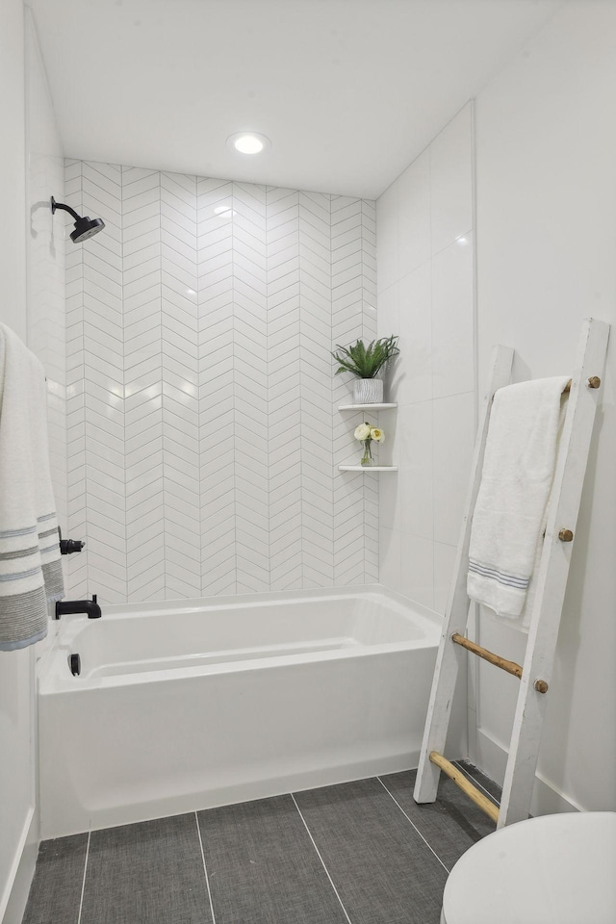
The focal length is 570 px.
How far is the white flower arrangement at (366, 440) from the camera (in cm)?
285.0
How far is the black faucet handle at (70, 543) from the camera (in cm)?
173.3
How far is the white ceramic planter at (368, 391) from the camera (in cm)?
282.4
